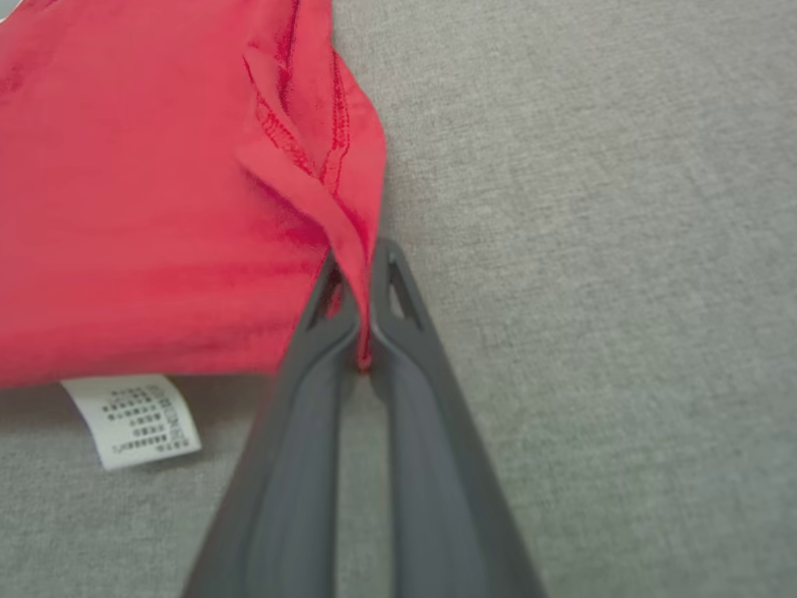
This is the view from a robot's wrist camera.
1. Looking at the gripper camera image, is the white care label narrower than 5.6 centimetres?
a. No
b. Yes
b
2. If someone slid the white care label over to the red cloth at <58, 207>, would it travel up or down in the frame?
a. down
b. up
b
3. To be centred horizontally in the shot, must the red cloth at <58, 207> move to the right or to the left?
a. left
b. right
b
